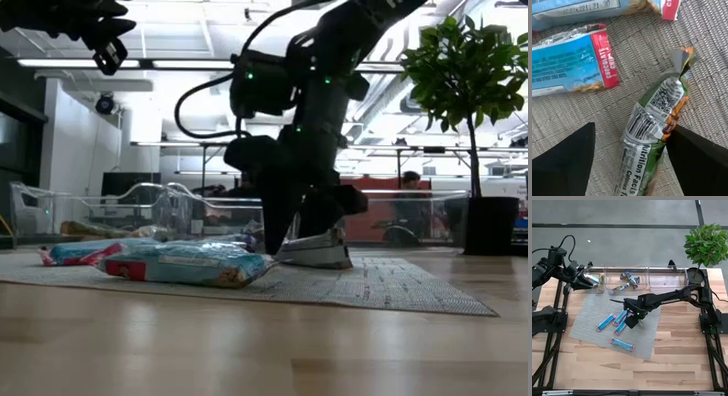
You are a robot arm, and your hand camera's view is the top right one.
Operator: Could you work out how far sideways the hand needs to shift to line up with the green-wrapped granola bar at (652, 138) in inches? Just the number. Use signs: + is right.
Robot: +0.3
